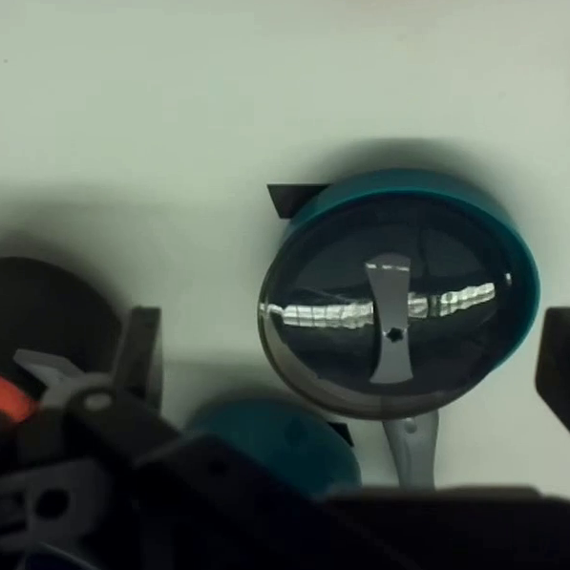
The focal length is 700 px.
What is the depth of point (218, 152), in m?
0.31
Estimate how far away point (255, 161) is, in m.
0.31
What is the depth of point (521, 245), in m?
0.28
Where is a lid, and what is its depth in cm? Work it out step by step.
Position in the image: (401, 285)
Edges: (260, 305), (536, 305)
Span in the image = 536 - 260 = 276 px
Actual span: about 11.5 cm
Distance from the camera = focal length * actual span / span in the image = 700 * 11.5 / 276 = 29.2 cm
